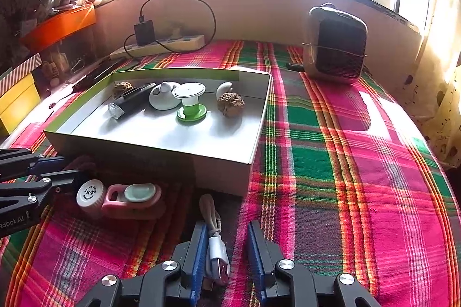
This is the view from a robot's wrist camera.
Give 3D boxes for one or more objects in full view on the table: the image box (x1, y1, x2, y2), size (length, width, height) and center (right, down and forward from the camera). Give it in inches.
pink plastic device: [102, 185, 166, 220]; [1.8, 0.8, 0.8]; [-2.7, 1.4, 4.9] in

